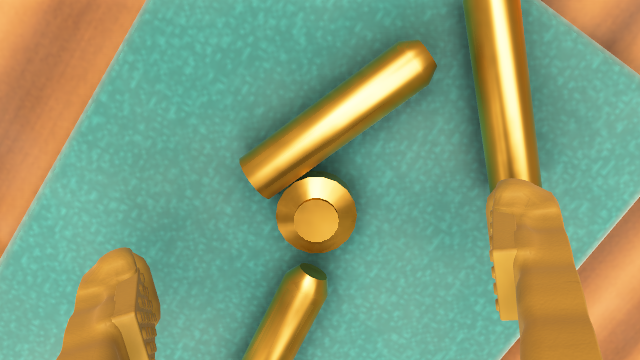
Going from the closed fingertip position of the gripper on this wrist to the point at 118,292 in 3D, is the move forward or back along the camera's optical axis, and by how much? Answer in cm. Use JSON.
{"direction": "back", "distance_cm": 2.4}

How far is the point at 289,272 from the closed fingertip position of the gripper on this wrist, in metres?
0.025

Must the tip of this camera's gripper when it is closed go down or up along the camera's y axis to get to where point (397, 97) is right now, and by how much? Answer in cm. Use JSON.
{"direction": "up", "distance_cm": 4.5}

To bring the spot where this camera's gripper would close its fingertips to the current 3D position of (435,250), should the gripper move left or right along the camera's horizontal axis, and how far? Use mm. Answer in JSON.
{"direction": "right", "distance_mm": 40}

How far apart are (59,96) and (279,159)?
0.264ft

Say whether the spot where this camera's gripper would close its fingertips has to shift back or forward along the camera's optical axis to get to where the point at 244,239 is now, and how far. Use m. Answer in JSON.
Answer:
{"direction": "forward", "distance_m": 0.027}

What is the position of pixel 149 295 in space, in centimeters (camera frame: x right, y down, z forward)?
(-4.8, 3.3, 16.5)

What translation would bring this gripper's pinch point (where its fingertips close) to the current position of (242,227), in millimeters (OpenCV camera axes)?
(-26, -5, 25)

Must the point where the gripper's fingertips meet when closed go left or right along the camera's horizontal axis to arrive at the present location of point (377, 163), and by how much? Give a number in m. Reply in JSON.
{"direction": "right", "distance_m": 0.019}

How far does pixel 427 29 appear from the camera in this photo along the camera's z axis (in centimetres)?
18.0

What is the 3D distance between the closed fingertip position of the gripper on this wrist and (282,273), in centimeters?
3.4

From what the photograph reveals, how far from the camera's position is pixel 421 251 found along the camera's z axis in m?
0.200

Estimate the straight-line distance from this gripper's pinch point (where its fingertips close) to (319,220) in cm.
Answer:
1.4

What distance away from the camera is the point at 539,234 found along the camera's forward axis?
136 mm

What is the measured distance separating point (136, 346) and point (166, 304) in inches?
2.74

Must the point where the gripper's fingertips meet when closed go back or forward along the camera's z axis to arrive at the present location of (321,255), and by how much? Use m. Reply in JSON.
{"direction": "forward", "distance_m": 0.028}

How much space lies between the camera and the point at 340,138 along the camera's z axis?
17.5 cm

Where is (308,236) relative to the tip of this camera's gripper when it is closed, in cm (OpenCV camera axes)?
(-0.3, -0.3, 1.2)

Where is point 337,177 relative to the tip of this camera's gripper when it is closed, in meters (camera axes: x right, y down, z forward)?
(0.006, -0.022, 0.019)

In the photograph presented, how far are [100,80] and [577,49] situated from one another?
0.502ft
